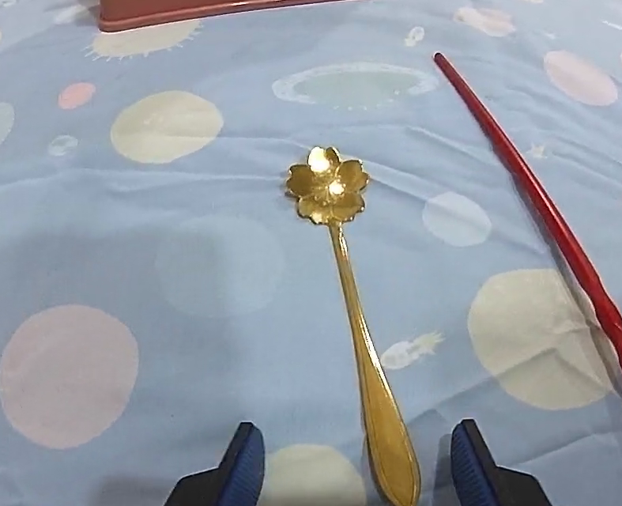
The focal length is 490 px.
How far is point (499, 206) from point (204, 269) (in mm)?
108

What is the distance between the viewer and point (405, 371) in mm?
135

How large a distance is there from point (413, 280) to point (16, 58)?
0.255 m

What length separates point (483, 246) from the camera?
0.161 meters

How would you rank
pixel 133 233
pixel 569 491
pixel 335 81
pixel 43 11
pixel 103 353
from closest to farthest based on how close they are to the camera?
1. pixel 569 491
2. pixel 103 353
3. pixel 133 233
4. pixel 335 81
5. pixel 43 11

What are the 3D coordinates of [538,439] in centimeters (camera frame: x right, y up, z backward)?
(6.6, -5.4, -12.3)

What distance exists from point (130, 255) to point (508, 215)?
13.5 cm

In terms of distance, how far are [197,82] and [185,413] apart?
0.149 metres

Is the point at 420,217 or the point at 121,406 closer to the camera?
the point at 121,406

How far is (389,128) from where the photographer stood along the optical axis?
0.193 meters

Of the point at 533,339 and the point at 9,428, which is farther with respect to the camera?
the point at 533,339

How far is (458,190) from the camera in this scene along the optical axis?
176 millimetres

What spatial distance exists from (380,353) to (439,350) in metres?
0.018

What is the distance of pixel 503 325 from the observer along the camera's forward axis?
144mm

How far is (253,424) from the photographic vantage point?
125 millimetres

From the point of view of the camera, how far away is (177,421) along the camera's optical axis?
0.125 metres

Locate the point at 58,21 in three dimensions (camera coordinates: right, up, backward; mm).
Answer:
(-162, 150, -255)

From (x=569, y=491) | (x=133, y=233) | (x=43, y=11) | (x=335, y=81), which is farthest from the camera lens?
(x=43, y=11)

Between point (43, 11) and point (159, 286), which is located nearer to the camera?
point (159, 286)

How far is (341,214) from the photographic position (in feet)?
0.542

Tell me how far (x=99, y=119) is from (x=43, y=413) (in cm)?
12.8

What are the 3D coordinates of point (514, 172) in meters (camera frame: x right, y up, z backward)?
(0.081, 0.034, -0.182)

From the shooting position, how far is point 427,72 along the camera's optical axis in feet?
0.719
